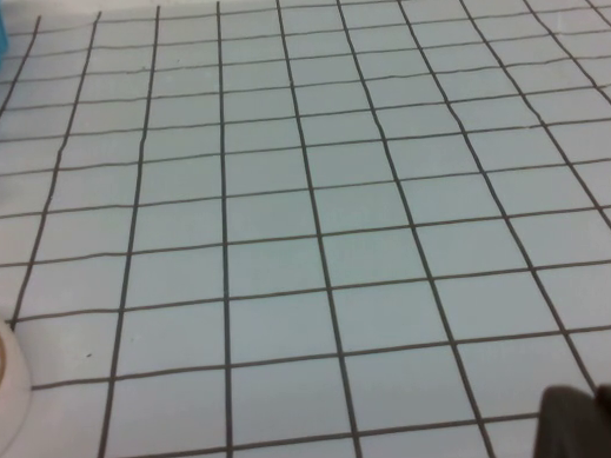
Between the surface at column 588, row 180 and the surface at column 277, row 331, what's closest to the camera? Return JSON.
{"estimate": "surface at column 277, row 331"}
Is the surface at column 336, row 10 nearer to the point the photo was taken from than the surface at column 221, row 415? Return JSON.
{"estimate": false}
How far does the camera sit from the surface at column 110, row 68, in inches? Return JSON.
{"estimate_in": 20}
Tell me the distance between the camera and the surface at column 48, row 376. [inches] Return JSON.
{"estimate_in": 12}
